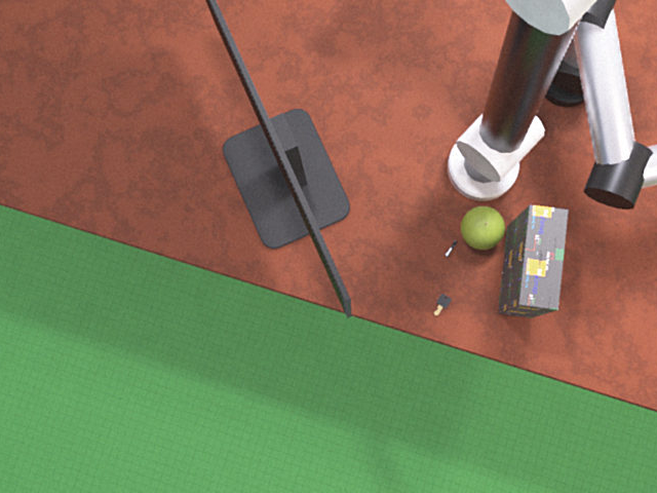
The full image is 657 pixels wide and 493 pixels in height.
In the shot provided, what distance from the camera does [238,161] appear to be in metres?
1.561

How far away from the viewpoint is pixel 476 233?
147.6 centimetres

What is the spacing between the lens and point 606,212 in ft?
5.048

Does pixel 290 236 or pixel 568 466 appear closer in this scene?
pixel 290 236

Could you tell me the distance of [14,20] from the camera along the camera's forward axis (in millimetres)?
1622

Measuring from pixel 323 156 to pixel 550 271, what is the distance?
1.501ft

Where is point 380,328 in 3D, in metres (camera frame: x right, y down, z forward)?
(0.145, 0.229, 2.462)

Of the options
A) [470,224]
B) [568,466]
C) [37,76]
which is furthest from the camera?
[568,466]

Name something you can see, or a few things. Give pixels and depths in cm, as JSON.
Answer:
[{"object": "box", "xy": [533, 262], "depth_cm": 133.1}, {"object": "monitor", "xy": [268, 180], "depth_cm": 155.5}]

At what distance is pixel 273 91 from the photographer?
1588 mm

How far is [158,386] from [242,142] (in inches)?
43.82

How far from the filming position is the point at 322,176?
1.553 m

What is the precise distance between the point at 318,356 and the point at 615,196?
1.290 metres

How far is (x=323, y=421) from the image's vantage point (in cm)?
243.1

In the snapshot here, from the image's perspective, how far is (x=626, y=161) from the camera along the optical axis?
1303 mm

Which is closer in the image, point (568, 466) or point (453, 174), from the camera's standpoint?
point (453, 174)

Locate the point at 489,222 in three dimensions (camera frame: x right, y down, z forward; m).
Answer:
(0.269, -0.040, 1.474)

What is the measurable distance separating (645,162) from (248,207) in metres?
0.658
